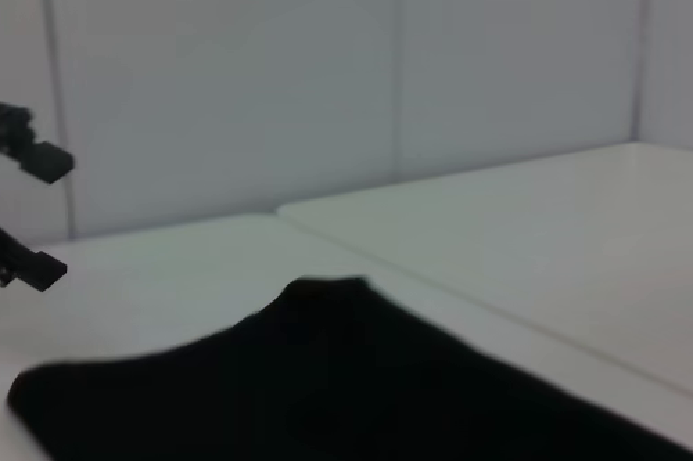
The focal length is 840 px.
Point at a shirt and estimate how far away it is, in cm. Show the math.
Position in the image: (376, 411)
Edges: (9, 399), (581, 399)
Size in the image = 581 - 9 = 572 px
True size ≈ 31.7 cm
Distance from the camera = focal length × true size / size in the image = 840 × 31.7 / 572 = 46.6 cm
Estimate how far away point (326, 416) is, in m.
0.452
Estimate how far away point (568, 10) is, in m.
1.048
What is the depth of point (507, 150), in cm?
106.0
